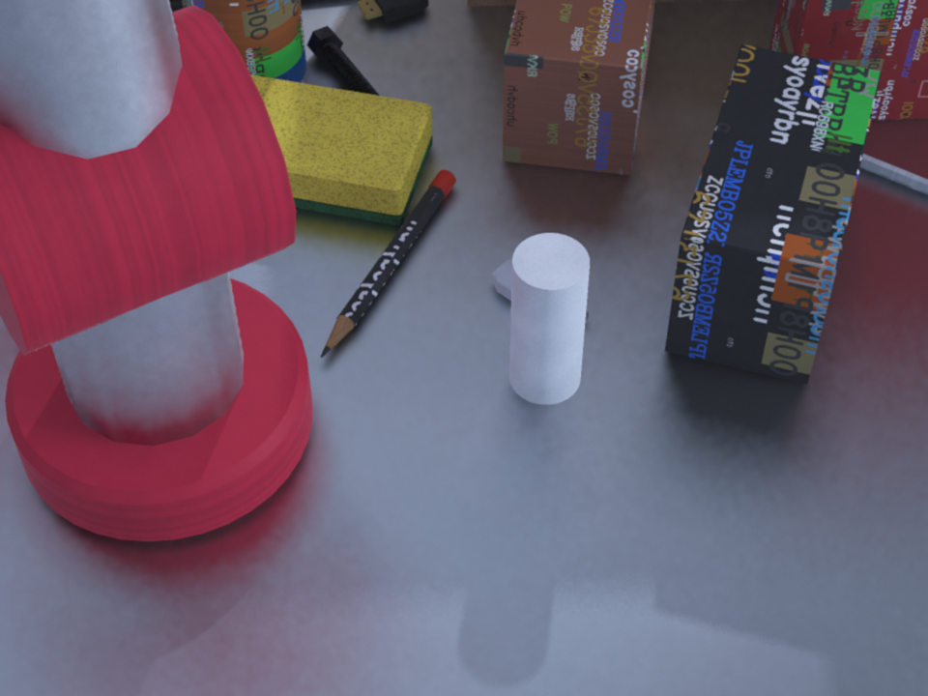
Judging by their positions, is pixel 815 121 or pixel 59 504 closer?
pixel 59 504

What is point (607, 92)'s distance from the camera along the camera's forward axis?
78.8 cm

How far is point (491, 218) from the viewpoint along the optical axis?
0.810 metres

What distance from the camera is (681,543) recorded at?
68.8cm

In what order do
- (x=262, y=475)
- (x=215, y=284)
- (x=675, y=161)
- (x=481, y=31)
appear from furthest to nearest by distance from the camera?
(x=481, y=31) → (x=675, y=161) → (x=262, y=475) → (x=215, y=284)

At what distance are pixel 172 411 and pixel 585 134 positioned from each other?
0.876 feet

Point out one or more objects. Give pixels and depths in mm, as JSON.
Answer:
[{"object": "cylinder", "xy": [548, 317], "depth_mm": 688}, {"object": "sponge", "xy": [349, 148], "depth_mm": 803}]

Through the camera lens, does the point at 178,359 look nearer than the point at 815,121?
Yes

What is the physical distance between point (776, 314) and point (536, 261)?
0.112 m

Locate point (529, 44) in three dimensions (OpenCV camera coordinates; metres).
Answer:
(0.031, -0.146, 0.784)

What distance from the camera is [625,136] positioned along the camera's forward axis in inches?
31.82

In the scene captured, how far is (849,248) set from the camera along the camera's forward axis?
2.610ft

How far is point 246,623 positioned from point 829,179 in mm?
316

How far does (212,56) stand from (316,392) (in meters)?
0.203

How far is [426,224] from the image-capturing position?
80.7 cm

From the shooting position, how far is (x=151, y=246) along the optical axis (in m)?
0.578

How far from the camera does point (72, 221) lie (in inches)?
22.08

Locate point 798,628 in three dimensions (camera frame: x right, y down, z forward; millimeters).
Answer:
(136, 114, 661)
